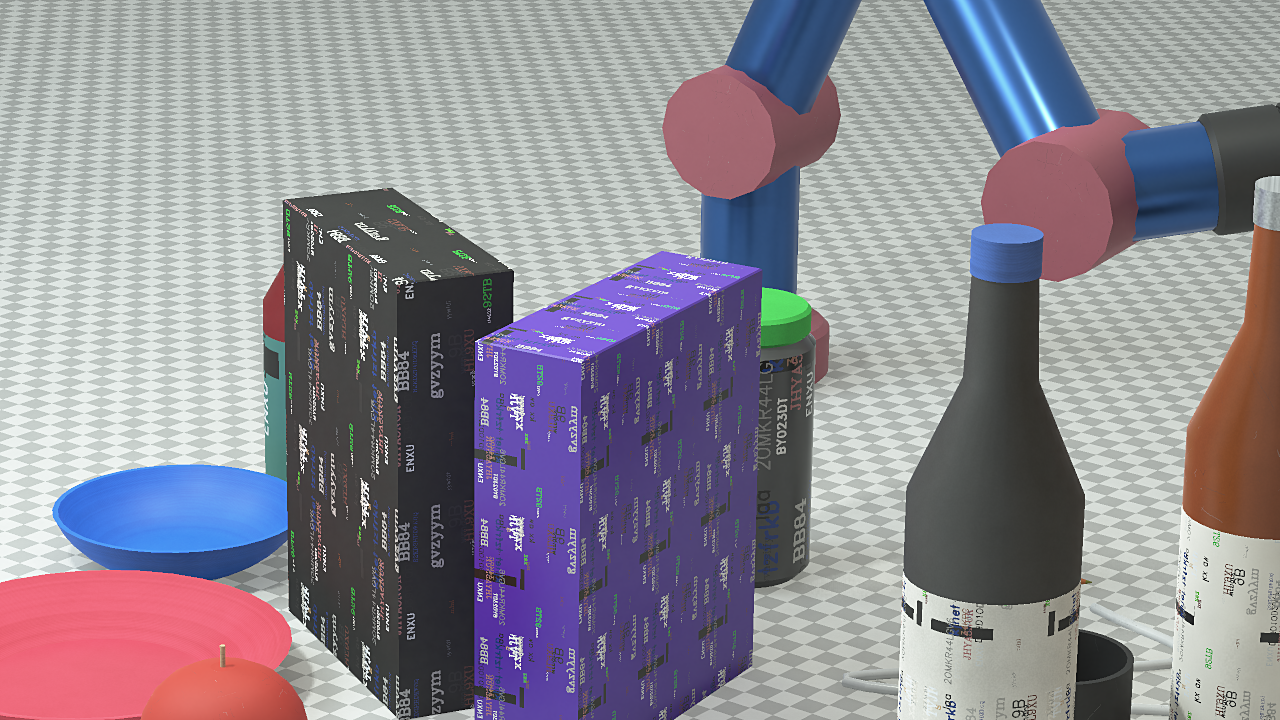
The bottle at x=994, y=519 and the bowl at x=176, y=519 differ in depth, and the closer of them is the bottle.
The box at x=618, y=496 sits one hundred eighty centimetres from the camera.
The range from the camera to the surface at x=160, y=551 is two hundred one centimetres.
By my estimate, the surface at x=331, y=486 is one hundred ninety-three centimetres from the camera.
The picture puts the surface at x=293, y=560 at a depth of two hundred centimetres.
